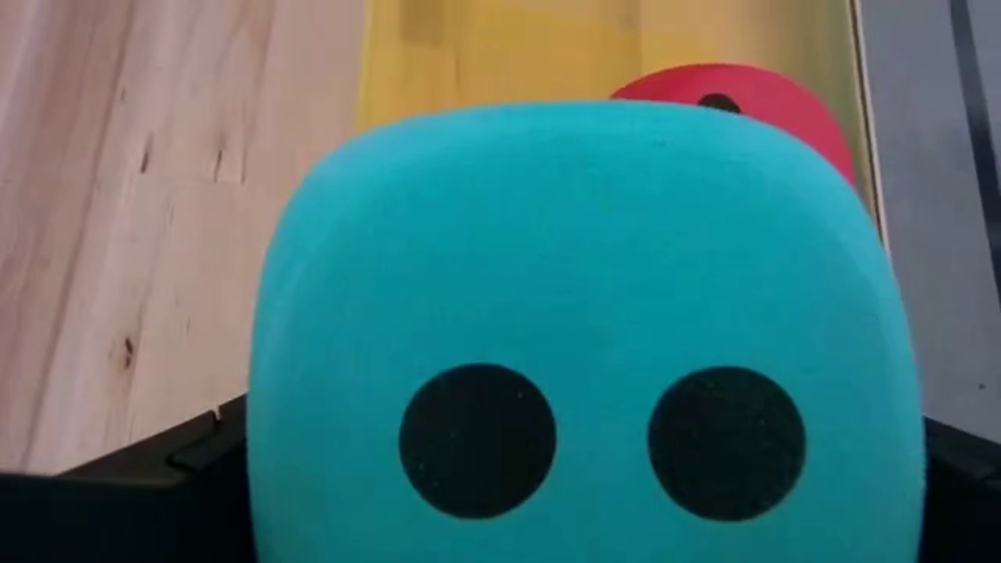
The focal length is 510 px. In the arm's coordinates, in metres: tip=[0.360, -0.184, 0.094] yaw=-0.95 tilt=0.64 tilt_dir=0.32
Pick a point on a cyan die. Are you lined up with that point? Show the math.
Cyan die: at (579, 327)
Going straight down, the gripper lands at: (552, 369)
Error right in the image ≈ -0.014 m, ignoring height (the point only appears right of the landing spot because of the viewpoint)
Error up in the image ≈ 0.000 m
Image right, in the arm's axes = (cos(yaw), sin(yaw)) = (cos(-0.95), sin(-0.95)) = (0.582, -0.813)
Image up, in the arm's axes = (-sin(yaw), cos(yaw)) = (0.813, 0.582)
Move = error right × image right + error up × image up = -0.014 × (0.582, -0.813) + 0.000 × (0.813, 0.582) = (-0.008, 0.011) m
New position = tip + move = (0.360, -0.184) + (-0.008, 0.011) = (0.352, -0.173) m
Length of the move = √((-0.008)² + 0.011²) = 0.014 m
Lined up (within 0.02 m)? 0.014 < 0.02, so yes
